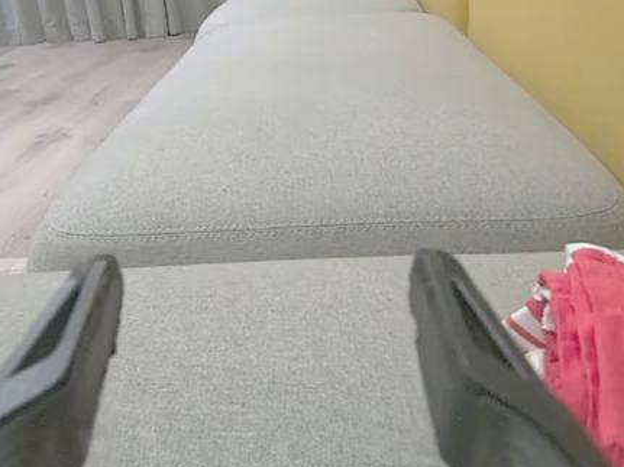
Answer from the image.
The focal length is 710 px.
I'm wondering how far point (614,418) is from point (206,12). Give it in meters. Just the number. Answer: 3.632
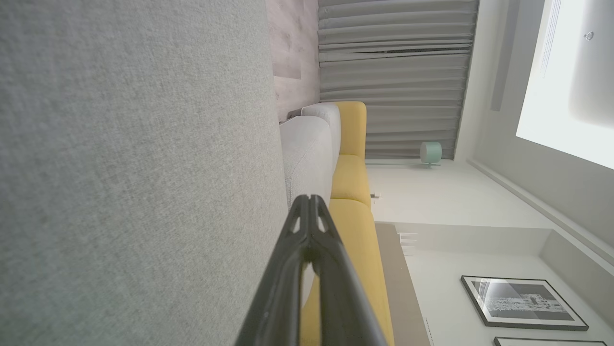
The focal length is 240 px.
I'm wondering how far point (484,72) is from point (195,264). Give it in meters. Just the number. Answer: 4.030
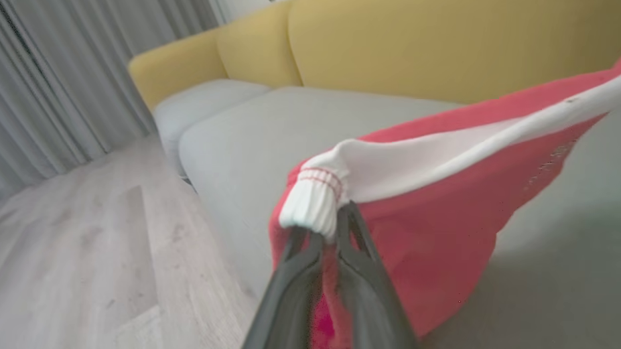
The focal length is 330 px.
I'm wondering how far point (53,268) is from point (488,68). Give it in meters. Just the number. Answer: 1.715
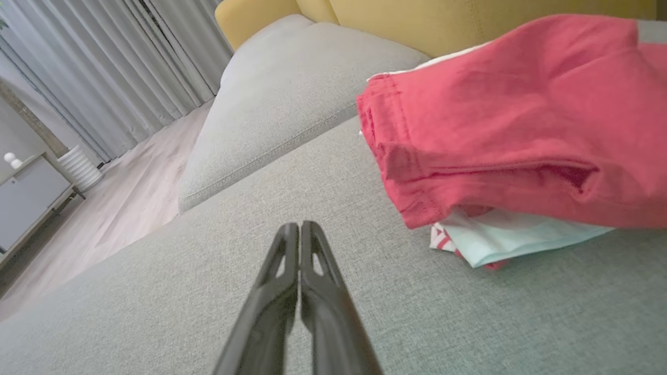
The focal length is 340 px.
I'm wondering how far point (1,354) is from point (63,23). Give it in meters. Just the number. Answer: 3.789
